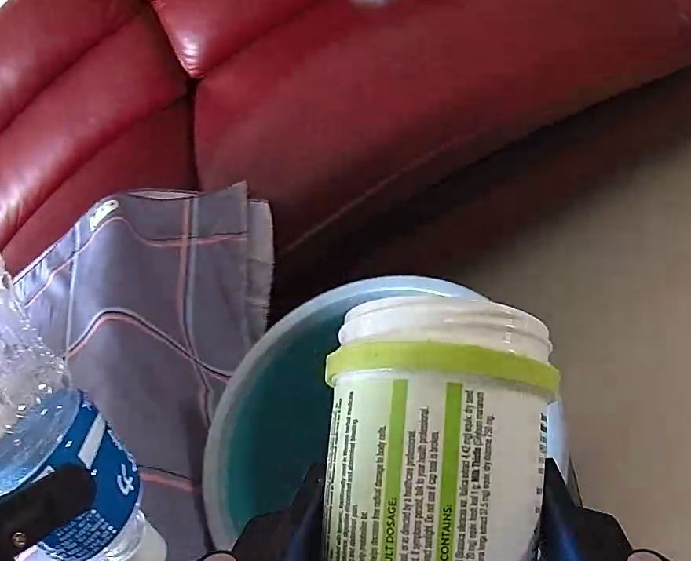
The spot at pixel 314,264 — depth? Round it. ~24 inches
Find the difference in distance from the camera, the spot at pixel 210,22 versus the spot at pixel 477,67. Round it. ~14 inches
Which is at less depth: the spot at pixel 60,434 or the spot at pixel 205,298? the spot at pixel 60,434
